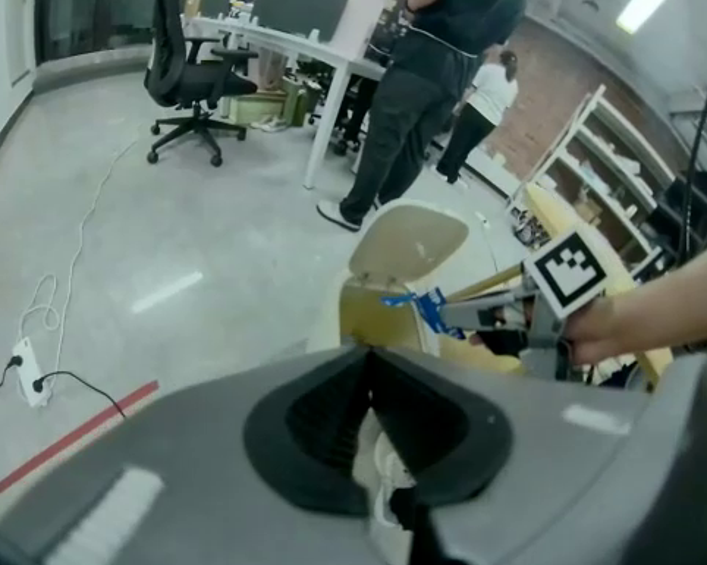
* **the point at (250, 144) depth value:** 124.5 centimetres
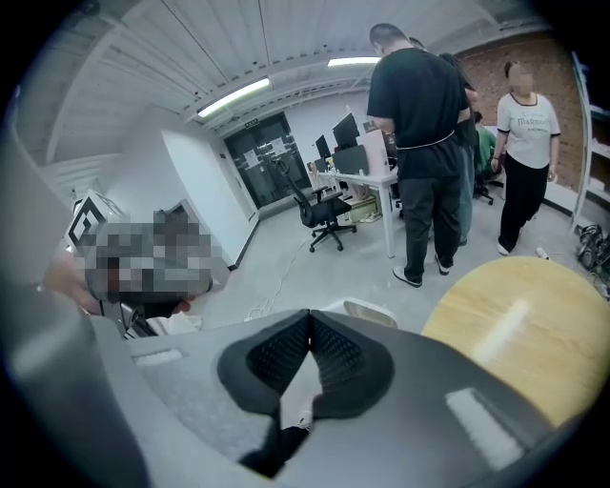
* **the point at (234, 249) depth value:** 240.2 centimetres
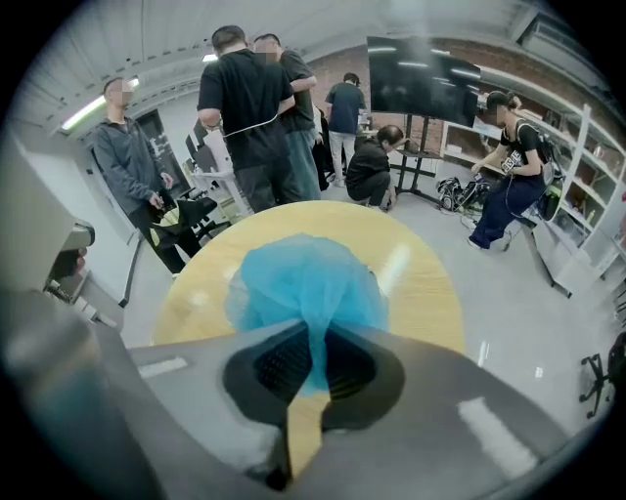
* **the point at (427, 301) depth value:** 18.3 centimetres
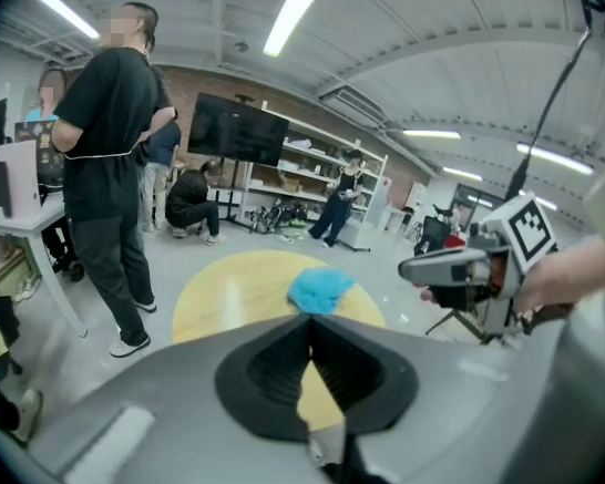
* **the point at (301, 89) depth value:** 262.3 centimetres
